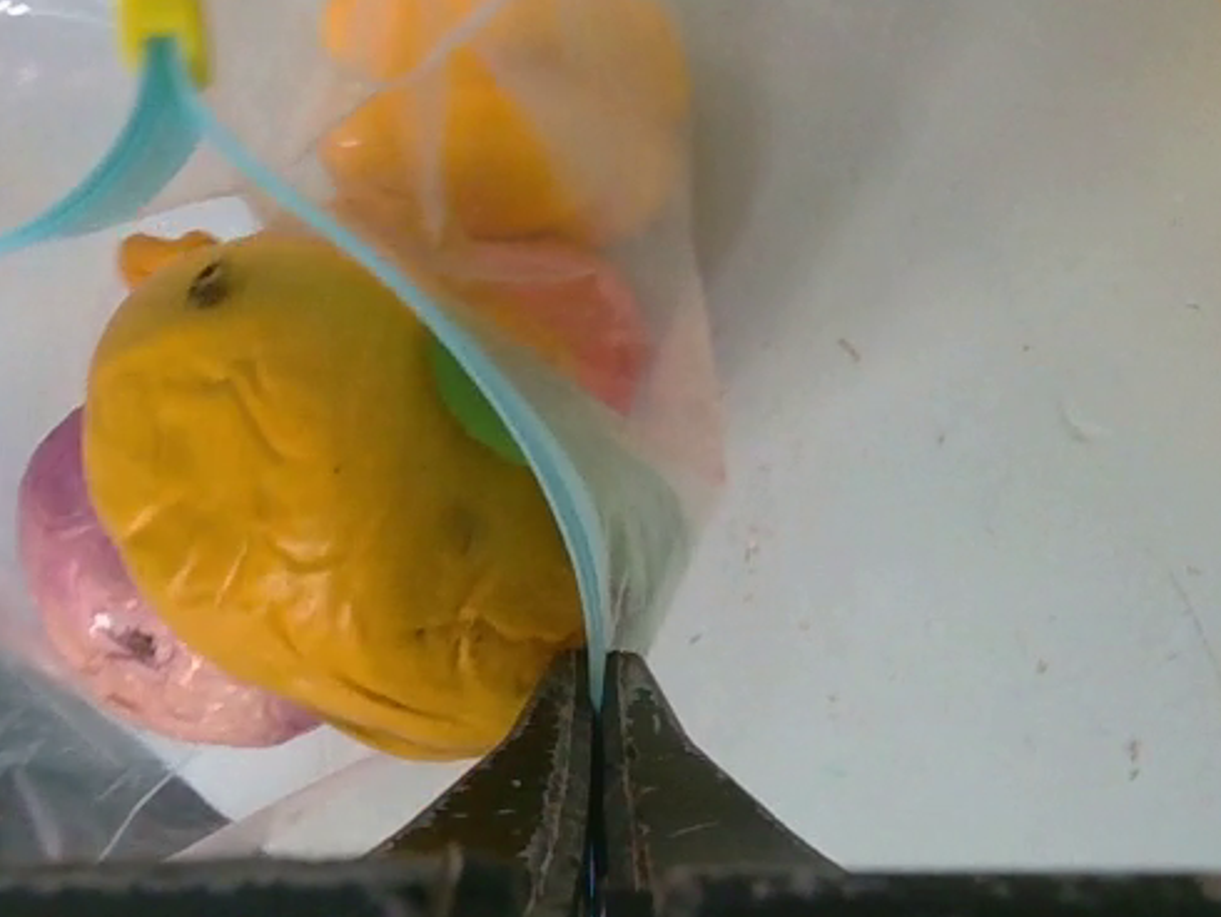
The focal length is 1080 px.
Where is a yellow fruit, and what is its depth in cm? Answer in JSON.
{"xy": [335, 539], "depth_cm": 12.0}
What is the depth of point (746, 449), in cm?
27.1
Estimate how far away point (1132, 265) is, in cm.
21.8
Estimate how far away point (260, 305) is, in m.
0.12
